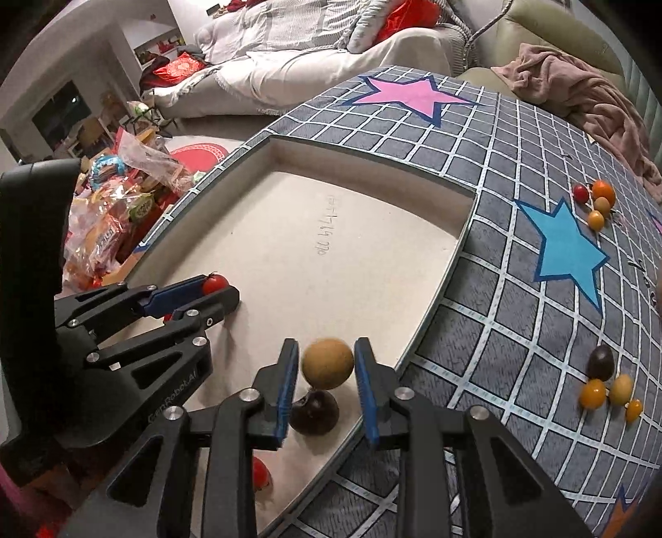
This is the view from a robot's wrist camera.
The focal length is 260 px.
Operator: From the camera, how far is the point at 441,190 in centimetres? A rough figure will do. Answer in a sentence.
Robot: The point at 441,190 sits about 17 cm away.
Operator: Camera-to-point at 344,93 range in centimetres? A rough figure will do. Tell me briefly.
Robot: About 33 cm from the camera.
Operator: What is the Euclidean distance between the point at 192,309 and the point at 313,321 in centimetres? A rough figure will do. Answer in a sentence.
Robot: I get 8 cm.
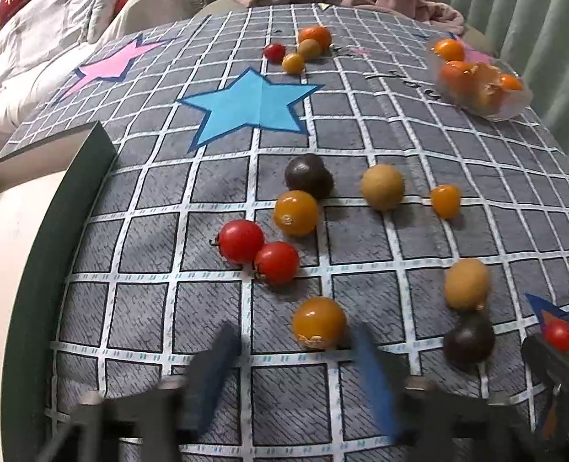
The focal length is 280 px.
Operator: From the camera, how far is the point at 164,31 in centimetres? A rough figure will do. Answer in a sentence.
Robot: The point at 164,31 sits about 40 cm away.
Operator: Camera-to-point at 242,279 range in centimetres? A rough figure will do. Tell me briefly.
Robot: About 14 cm from the camera.
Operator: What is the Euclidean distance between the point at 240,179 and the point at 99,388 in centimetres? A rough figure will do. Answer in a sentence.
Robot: I get 15 cm.
